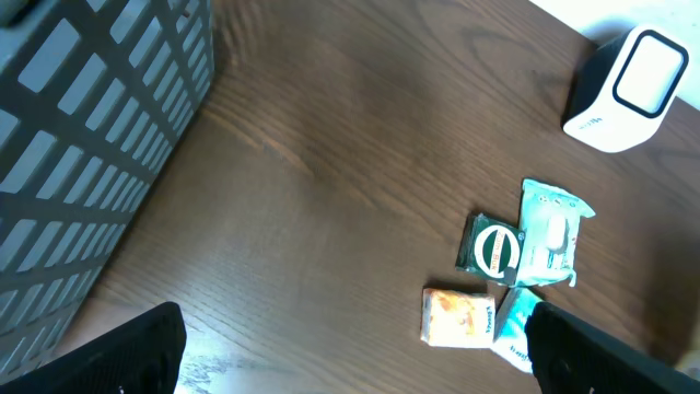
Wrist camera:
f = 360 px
Measured at the fingertips, my distance to the packet seen at column 552, row 209 is 39.0 cm.
